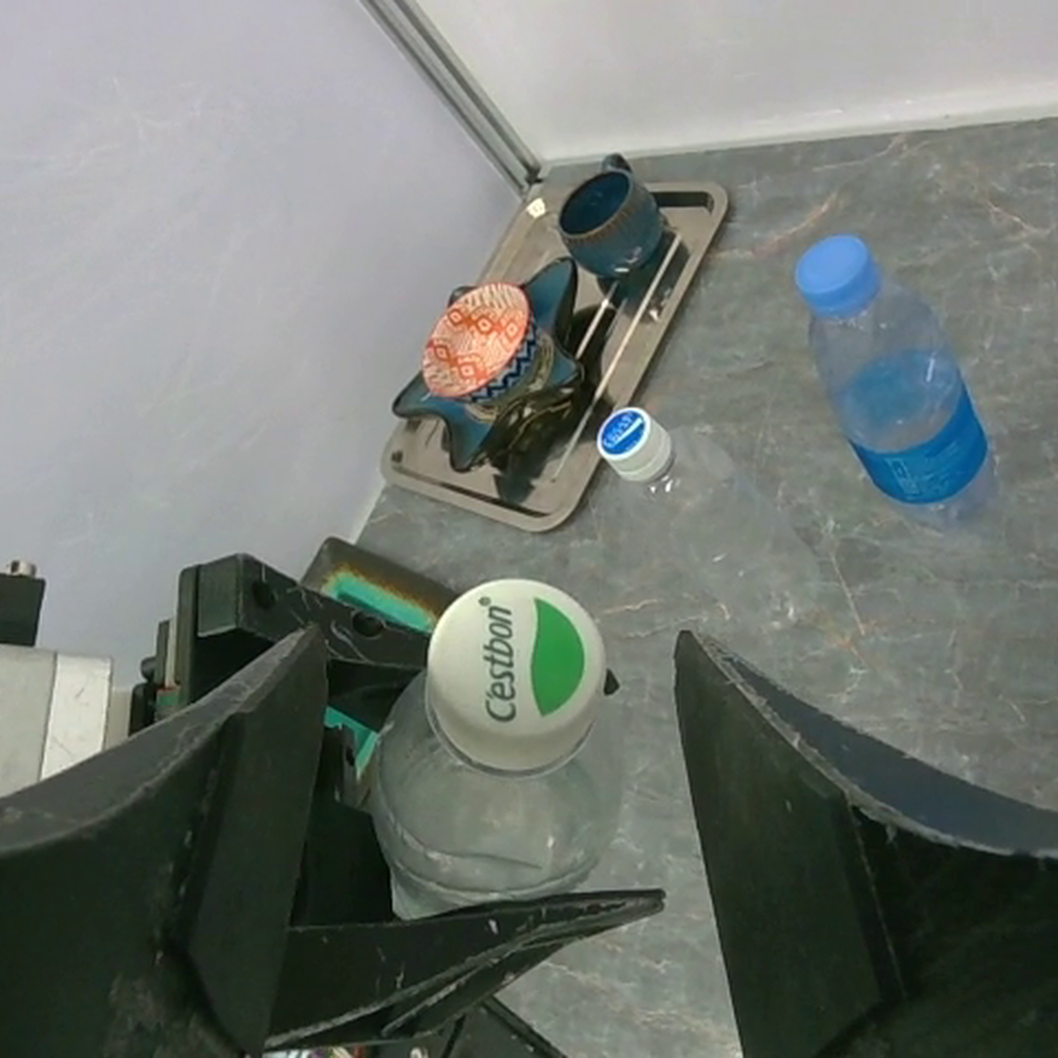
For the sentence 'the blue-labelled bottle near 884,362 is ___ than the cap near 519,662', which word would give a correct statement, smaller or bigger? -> bigger
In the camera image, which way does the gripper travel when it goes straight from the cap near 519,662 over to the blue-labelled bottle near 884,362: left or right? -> right
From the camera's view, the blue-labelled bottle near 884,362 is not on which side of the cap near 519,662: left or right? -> left
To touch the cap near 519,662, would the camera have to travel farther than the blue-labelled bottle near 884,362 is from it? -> no
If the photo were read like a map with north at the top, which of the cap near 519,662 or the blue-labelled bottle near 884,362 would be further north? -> the blue-labelled bottle
